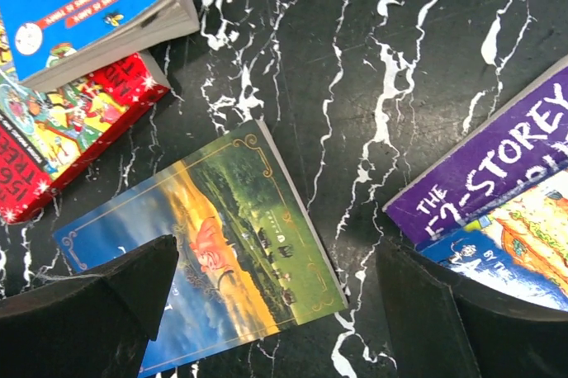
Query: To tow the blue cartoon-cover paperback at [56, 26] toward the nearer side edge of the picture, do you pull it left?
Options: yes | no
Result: yes
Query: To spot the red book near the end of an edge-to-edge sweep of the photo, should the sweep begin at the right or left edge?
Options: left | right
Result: right
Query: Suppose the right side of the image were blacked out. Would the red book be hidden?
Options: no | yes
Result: no
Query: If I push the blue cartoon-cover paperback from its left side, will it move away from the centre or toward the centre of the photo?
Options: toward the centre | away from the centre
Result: toward the centre
